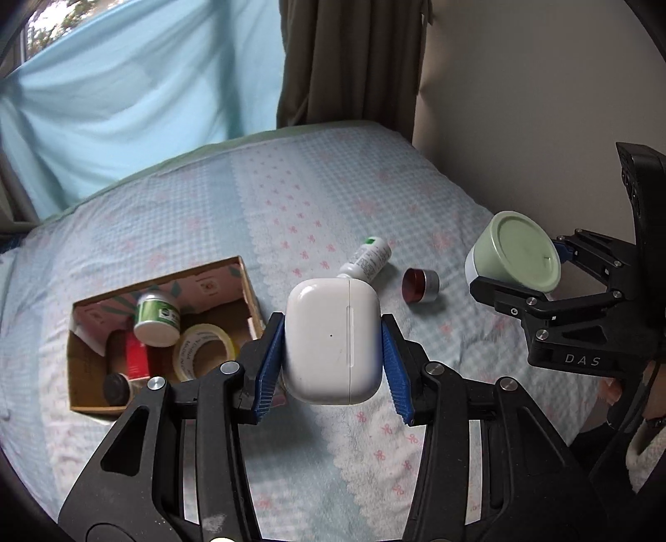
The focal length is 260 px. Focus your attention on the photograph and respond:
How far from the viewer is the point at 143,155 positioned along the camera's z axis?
2.373 ft

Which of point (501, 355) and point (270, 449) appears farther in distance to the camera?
point (501, 355)

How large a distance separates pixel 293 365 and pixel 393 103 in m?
0.956

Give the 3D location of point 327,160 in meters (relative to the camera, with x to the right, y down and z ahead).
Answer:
(-0.015, -0.236, 0.613)

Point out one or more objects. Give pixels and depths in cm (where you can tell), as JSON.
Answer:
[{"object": "bed", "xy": [316, 200], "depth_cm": 52.1}, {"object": "green-labelled white-lidded jar", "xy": [157, 319], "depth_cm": 26.2}, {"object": "white rounded plastic earbud case", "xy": [333, 341], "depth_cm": 9.9}, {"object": "dark-capped small bottle", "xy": [115, 388]}, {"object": "open brown cardboard box", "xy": [250, 292], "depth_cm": 28.5}, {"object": "tub", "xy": [516, 257], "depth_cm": 14.1}]

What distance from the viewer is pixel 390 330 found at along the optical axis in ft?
0.329

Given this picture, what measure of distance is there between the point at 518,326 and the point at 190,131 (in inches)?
44.24

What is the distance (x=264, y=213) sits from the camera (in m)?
0.491

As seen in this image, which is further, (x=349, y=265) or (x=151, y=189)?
(x=151, y=189)

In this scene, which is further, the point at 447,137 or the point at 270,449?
the point at 447,137

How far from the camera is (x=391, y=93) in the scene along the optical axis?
30.79 inches

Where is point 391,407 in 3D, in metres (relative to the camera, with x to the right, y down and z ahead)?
(0.075, 0.200, 0.287)

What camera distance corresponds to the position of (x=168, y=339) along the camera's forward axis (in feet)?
0.934

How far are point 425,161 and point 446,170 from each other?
0.203 metres

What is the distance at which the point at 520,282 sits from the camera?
128 millimetres

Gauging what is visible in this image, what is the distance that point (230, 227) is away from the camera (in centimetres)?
46.7

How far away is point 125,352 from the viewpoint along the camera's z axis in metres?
0.290
